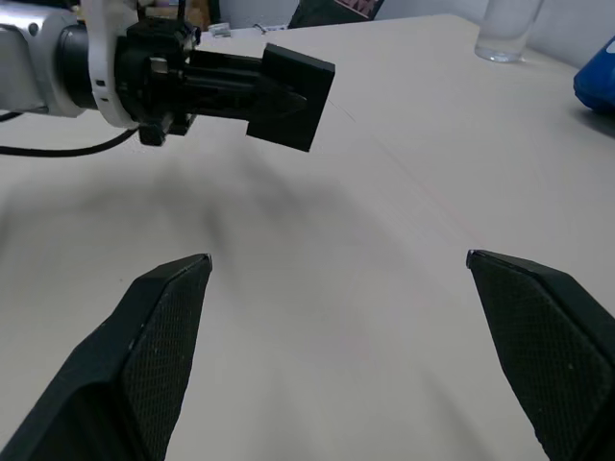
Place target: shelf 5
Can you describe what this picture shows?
Two dark gripper fingers reach over a pale tabletop, with a white and black robotic arm on the left and a clear glass, a blue object and a few other items near the far edge.

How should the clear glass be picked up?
Gently, by its sides, keeping it upright.

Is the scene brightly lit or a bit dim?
The lighting is a bit dim, with soft shadows on the table.

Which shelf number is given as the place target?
The place target is shelf 5.

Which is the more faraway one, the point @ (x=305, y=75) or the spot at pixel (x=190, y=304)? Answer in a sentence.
The point @ (x=305, y=75) is the more distant one.

